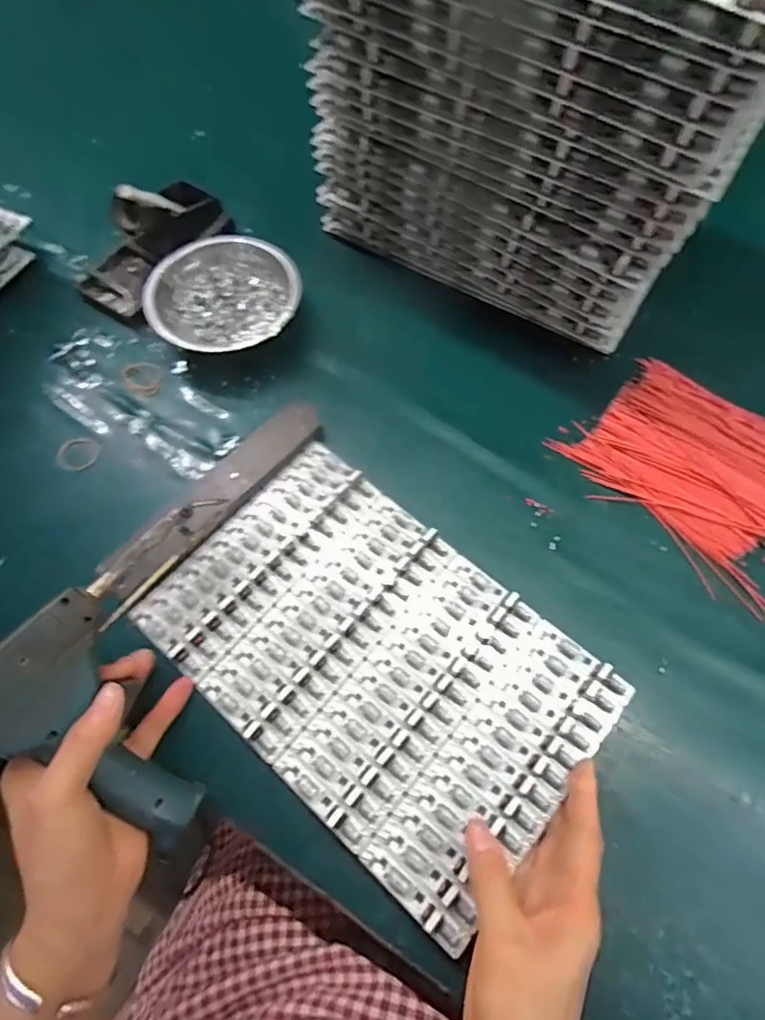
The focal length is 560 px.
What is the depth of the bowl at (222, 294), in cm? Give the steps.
Edge pixels: (141, 293), (302, 293)
Physical size ~ 14.2 cm
Size in the image = 302 - 141 = 161 px
Distance from the camera = focal length * physical size / size in the image = 560 * 14.2 / 161 = 49.4 cm
